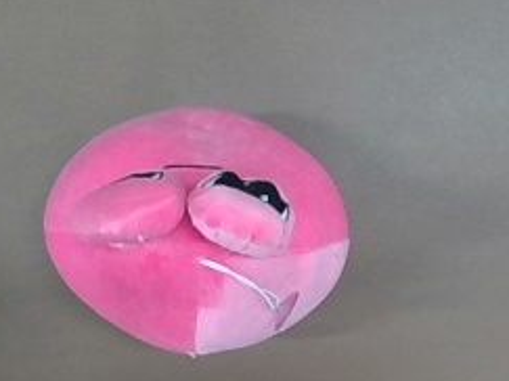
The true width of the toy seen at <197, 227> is 16 centimetres.
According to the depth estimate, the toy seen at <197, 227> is 42 centimetres from the camera.
